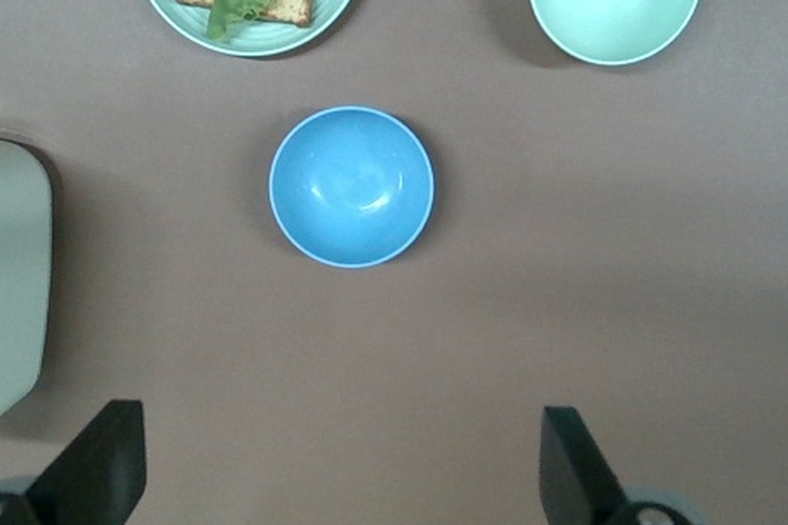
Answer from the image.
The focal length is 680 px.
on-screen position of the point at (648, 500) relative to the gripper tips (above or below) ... below
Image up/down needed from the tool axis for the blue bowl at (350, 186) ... up
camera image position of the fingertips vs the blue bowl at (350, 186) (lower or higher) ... lower
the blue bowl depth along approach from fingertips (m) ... 0.445
